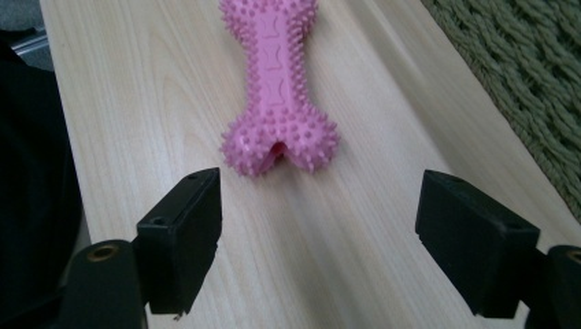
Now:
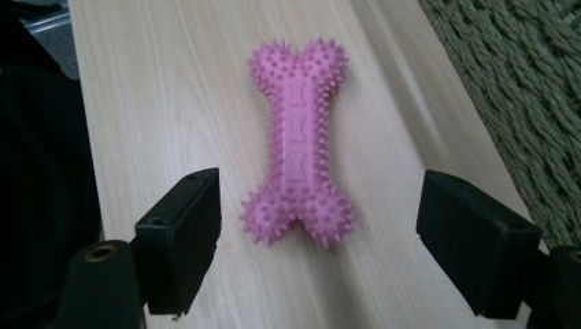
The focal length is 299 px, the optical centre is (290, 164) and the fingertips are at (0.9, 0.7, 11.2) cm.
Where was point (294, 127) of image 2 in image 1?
[269, 56]
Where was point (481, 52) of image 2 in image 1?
out of view
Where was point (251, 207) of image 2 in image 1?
[231, 135]
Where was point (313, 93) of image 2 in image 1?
[285, 25]
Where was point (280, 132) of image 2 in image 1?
[255, 62]
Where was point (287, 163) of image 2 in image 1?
[264, 89]
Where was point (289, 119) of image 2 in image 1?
[264, 50]
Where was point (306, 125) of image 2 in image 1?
[281, 53]
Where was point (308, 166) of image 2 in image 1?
[286, 89]
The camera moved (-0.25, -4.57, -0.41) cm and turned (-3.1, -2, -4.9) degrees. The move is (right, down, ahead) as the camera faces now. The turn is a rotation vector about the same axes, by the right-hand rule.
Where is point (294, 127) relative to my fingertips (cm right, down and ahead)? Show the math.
Match in image 1: (269, 56)
Lens distortion: small
Corrected for the turn = (269, 56) rotated by (3.1, 2, 4.9) degrees = (289, 37)
Parallax in y = 37 − 127 = -90 px
Pixels from centre = 37 − 164 = -127 px
Depth = (focal length × move down − pixels from centre × move ahead) / parallax = (299 × (-4.57) − (-127) × (-0.41)) / (-90) = (-1366.43 − 52.07) / (-90) = -1418.5 / (-90) = 15.8 cm
Right of the camera = (x − centre x) × depth / focal length = (294 − 290) × 15.8 / 299 = 0.2 cm
Down from the camera = (y − centre y) × depth / focal length = (127 − 164) × 15.8 / 299 = -2.0 cm
Offset = (right, down, depth) − fingertips = (0.2, -2.0, 15.8) − (0.9, 0.7, 11.2) = (-0.7, -2.7, 4.6) cm
Between the fingers? no
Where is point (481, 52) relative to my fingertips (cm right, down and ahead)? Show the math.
Match in image 1: out of view, so can't triangulate
Estimated depth ≈ 16.1 cm
Right of the camera = (x − centre x) × depth / focal length = (481 − 290) × 16.1 / 299 = 10.3 cm
Down from the camera = (y − centre y) × depth / focal length = (52 − 164) × 16.1 / 299 = -6.0 cm
Offset = (right, down, depth) − fingertips = (10.3, -6.0, 16.1) − (0.9, 0.7, 11.2) = (9.4, -6.7, 4.9) cm
Between the fingers? no
